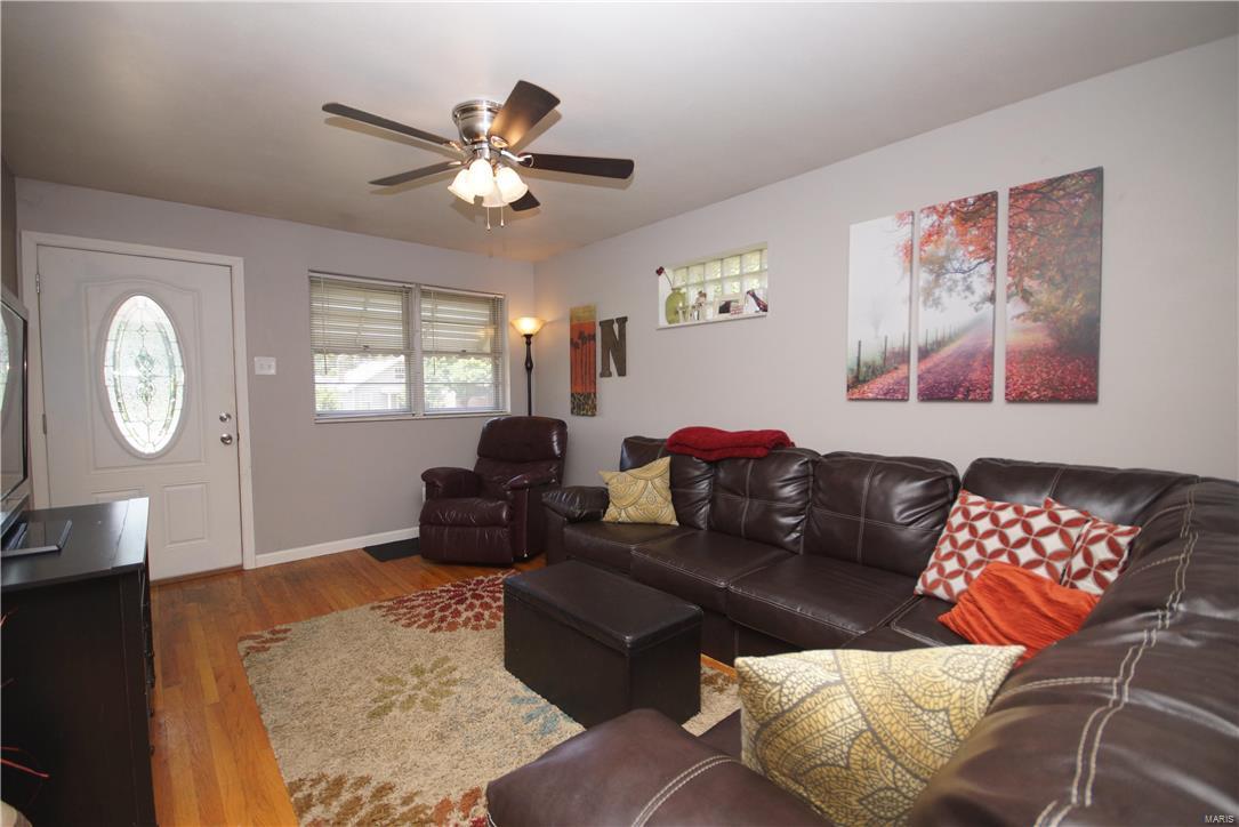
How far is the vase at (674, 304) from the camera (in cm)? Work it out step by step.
Endpoints: (676, 288), (676, 324)
True size ≈ 26.0 cm
Size in pixels = 324 - 288 = 36 px
Focal length ≈ 520 px
Distance = focal length · true size / size in pixels = 520 · 26.0 / 36 = 375.6 cm
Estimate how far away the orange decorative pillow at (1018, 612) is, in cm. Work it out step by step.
Endpoints: (939, 620), (1098, 597)
True size ≈ 48.4 cm
Size in pixels = √((1098 - 939)² + (620 - 597)²) = 161 px
Distance = focal length · true size / size in pixels = 520 · 48.4 / 161 = 156.3 cm
